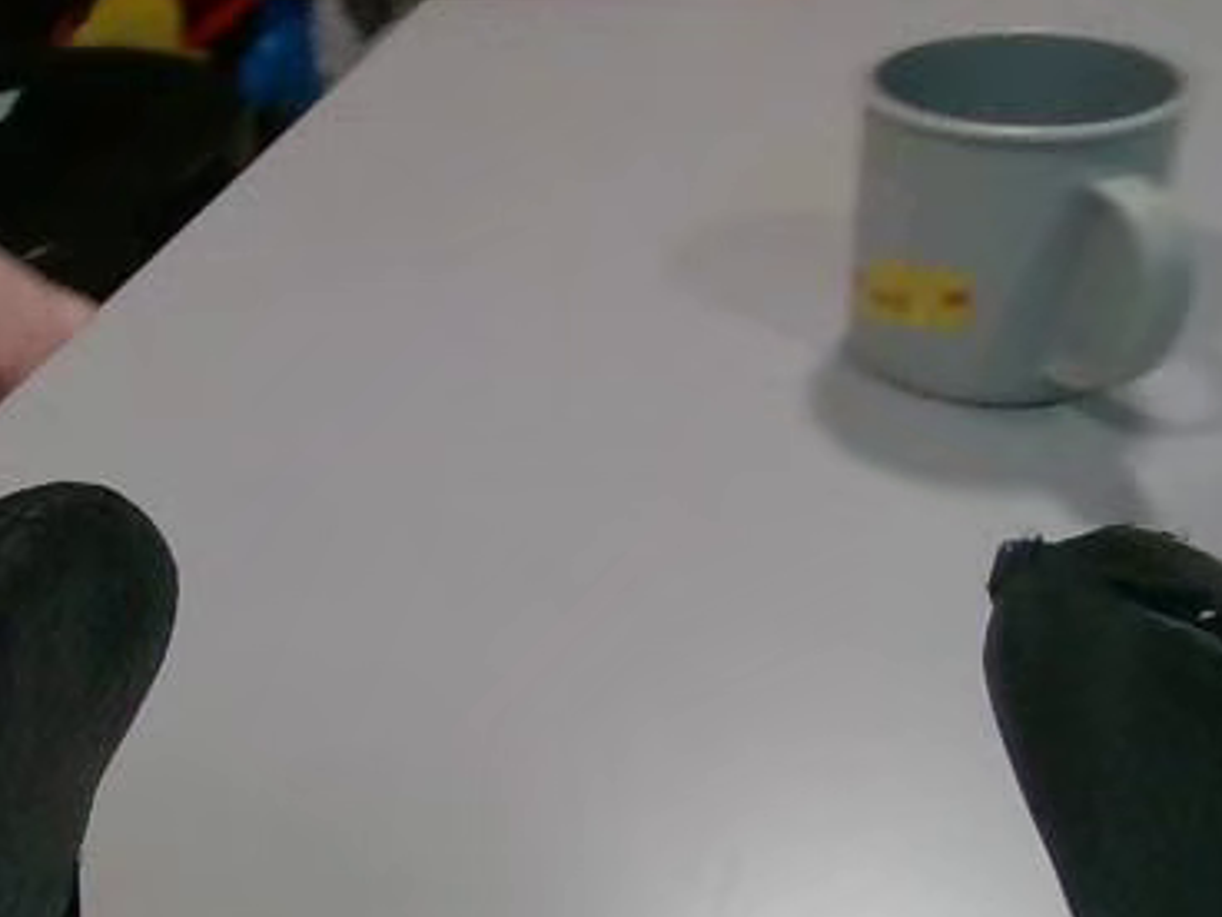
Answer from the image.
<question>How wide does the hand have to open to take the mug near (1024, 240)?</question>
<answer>Looks like 78 mm.</answer>
